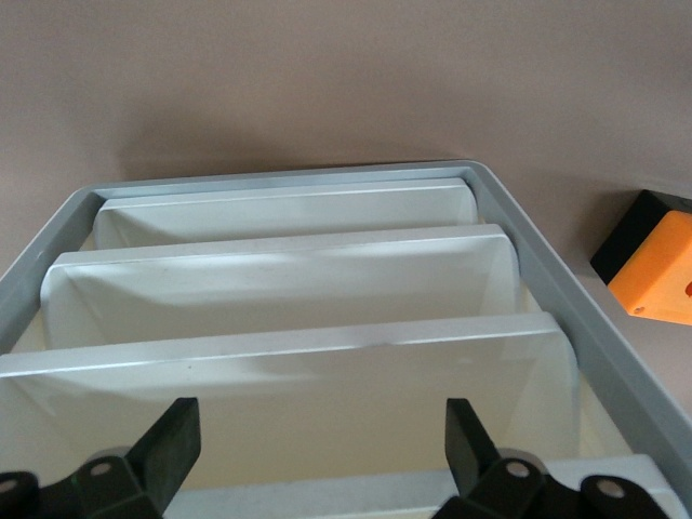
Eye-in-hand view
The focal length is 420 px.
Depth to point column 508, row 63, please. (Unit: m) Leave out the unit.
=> 0.261
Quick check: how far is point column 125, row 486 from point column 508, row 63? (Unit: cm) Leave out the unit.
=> 28.5
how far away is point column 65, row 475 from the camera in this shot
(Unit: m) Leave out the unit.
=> 0.206
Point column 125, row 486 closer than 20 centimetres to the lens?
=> yes
